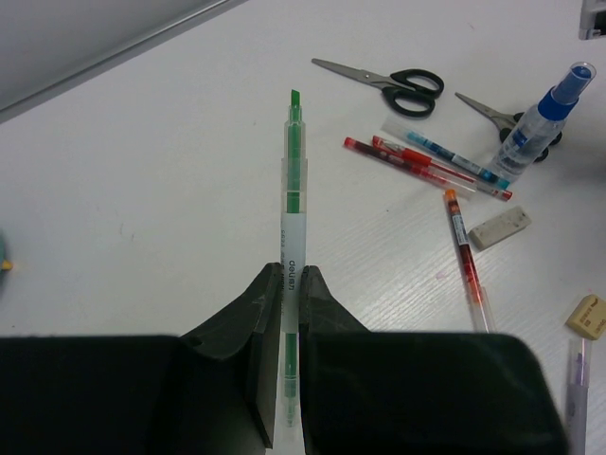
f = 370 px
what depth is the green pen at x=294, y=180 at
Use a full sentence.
From the lens, the green pen at x=294, y=180 is about 0.133 meters away.

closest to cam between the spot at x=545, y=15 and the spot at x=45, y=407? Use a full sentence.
Out of the spot at x=545, y=15 and the spot at x=45, y=407, closest to the camera is the spot at x=45, y=407.

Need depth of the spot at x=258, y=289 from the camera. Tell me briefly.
The depth of the spot at x=258, y=289 is 0.114 meters.

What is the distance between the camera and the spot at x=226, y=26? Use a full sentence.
The range from the camera to the spot at x=226, y=26 is 0.478 meters.

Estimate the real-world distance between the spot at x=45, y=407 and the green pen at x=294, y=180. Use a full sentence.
The spot at x=45, y=407 and the green pen at x=294, y=180 sit about 0.109 meters from each other.

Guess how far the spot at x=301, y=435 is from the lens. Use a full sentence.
The spot at x=301, y=435 lies at roughly 0.292 meters from the camera.

